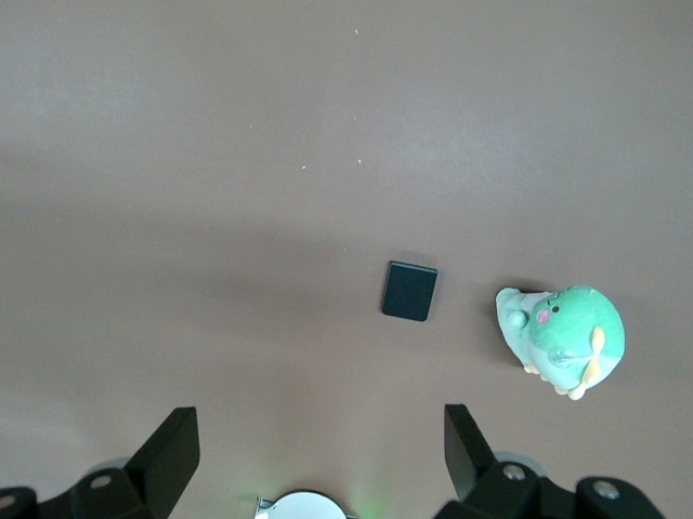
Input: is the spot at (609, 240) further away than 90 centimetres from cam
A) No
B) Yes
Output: A) No
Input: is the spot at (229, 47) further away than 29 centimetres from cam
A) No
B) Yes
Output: B) Yes
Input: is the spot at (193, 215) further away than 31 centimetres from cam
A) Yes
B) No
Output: A) Yes
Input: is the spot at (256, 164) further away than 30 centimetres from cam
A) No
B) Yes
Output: B) Yes
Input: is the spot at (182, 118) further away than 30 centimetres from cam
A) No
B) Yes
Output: B) Yes
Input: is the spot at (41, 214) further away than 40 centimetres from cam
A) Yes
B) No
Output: A) Yes
